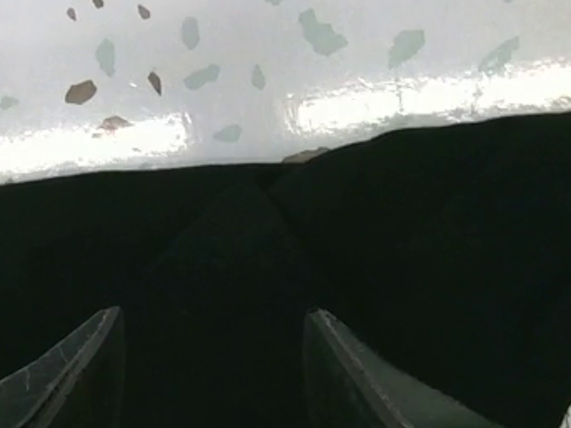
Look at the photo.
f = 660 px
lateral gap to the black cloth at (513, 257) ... 95 mm right
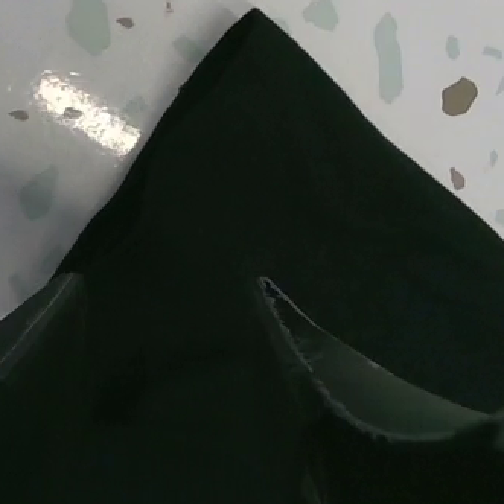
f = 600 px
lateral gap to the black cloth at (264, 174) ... 31 mm right
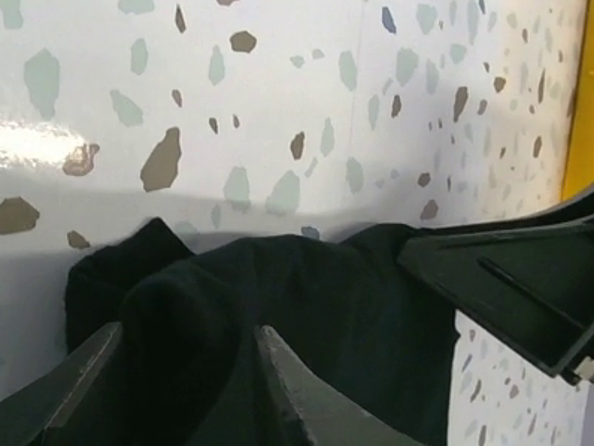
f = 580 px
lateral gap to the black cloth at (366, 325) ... 73 mm right
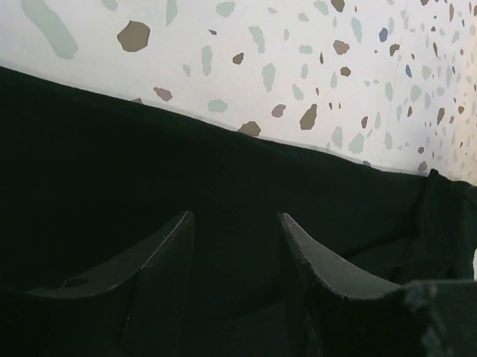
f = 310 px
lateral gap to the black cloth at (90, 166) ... 72 mm left
